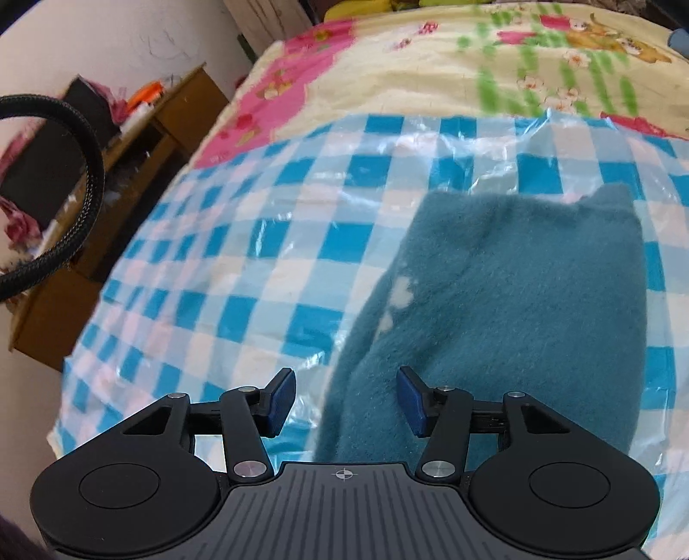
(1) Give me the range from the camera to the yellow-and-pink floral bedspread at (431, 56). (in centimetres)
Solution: It's 47.8 cm away.
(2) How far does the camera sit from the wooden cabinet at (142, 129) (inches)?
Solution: The depth is 37.2 in.
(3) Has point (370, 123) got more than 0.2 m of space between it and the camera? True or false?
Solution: true
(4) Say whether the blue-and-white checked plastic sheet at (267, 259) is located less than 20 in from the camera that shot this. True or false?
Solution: true
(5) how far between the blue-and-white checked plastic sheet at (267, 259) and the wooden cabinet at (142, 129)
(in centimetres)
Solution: Just about 107.4 cm.
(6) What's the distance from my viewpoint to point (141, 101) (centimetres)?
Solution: The depth is 100.3 cm.
